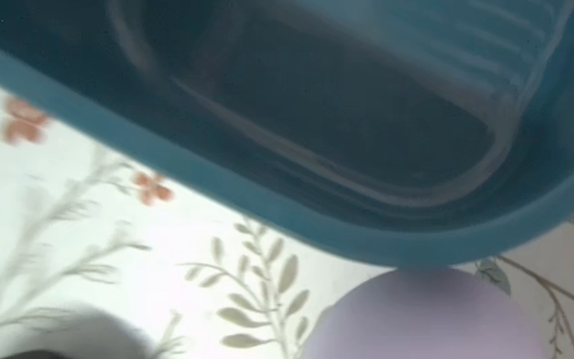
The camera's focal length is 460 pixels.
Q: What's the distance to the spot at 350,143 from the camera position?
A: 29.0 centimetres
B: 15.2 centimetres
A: B
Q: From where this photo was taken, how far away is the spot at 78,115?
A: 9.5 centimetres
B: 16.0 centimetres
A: A
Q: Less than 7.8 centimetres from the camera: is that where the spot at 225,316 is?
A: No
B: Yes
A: A
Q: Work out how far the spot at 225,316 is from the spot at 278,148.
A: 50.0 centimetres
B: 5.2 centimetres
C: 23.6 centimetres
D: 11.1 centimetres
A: B
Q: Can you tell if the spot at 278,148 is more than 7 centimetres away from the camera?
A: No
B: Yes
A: B
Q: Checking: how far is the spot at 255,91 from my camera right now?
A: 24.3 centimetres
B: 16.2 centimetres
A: B
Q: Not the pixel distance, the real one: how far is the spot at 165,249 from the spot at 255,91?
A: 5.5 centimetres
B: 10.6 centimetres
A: A
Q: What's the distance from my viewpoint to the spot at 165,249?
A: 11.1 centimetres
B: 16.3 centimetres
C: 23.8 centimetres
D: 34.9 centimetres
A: B
